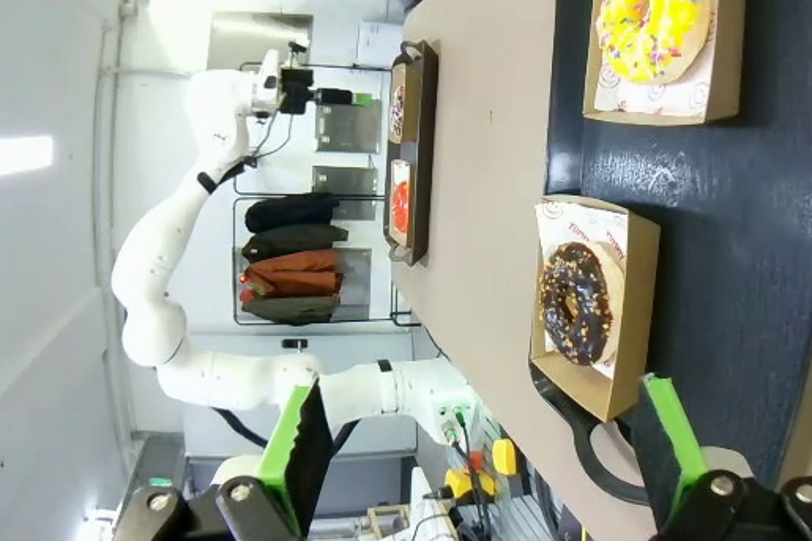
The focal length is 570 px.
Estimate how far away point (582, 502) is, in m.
0.463
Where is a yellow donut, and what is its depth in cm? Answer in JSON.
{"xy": [653, 10], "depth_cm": 31.2}
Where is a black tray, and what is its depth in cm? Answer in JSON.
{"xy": [738, 190], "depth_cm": 29.8}
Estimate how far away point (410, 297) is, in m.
1.067
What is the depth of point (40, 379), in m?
2.364
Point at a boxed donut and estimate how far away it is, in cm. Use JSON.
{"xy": [598, 246], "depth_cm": 39.2}
